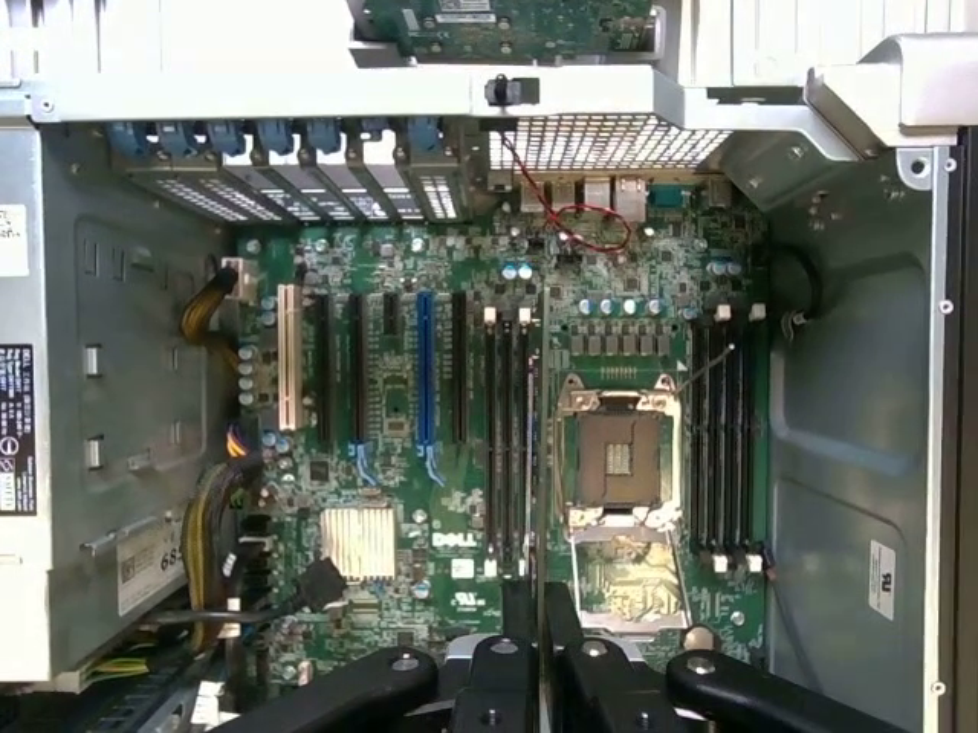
To pick up the silver heatsink at 355,541, how wide is it across?
1. 43 mm
2. 16 mm
3. 26 mm
1
What is the Euclidean distance between the motherboard at 612,260 and the CPU socket at 619,460?
1. 262 mm
2. 56 mm
3. 566 mm
4. 122 mm
4
Say the depth of the silver heatsink at 355,541.
1. 620 mm
2. 363 mm
2
